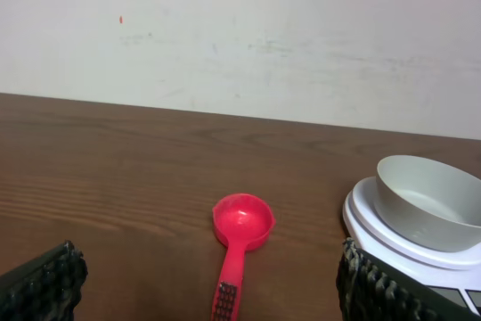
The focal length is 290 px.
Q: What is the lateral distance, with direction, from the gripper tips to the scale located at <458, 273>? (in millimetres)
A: I'd say 237 millimeters to the right.
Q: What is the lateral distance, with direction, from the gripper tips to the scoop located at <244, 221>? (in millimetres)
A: My estimate is 34 millimeters to the right.
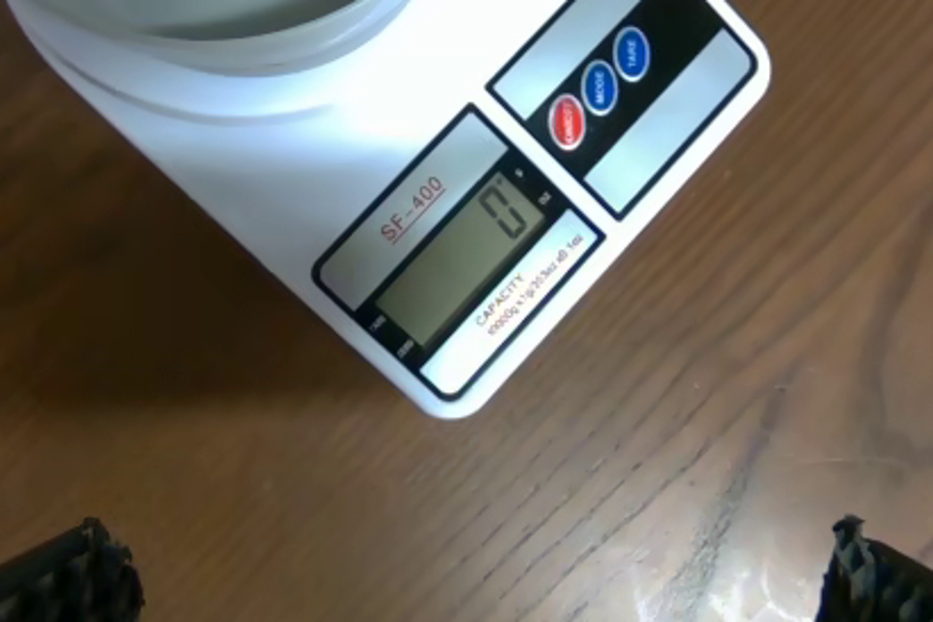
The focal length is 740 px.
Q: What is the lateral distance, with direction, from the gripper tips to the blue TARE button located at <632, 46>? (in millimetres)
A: I'd say 44 millimeters to the right.
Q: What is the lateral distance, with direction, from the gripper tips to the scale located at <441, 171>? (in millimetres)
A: My estimate is 12 millimeters to the left.
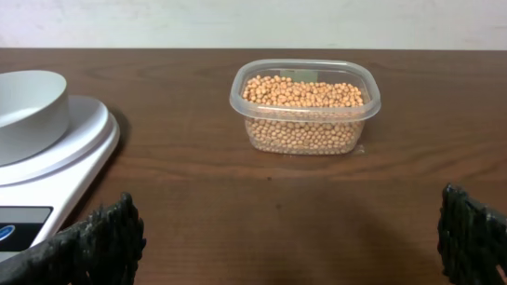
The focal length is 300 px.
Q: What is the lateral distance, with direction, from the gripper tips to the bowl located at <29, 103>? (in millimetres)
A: I'd say 286 millimeters to the left.
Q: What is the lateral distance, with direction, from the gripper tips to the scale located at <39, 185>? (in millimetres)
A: My estimate is 227 millimeters to the left.
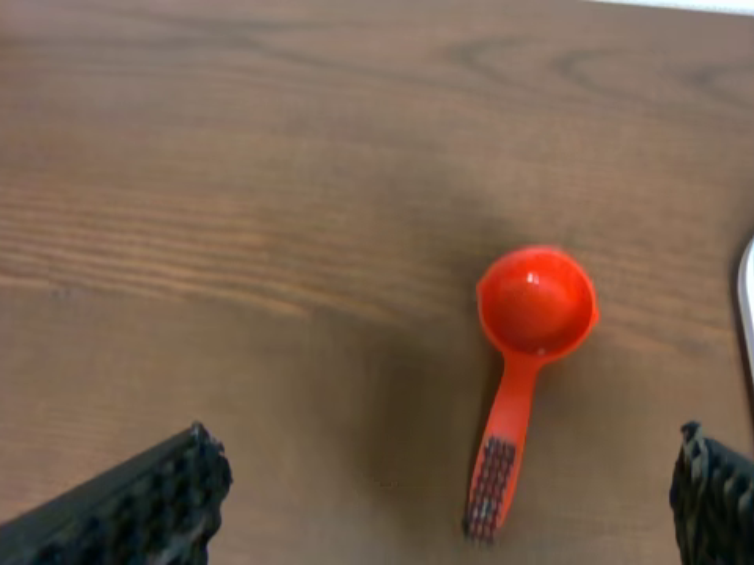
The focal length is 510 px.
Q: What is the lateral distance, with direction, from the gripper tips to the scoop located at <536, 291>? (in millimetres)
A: I'd say 47 millimeters to the right.
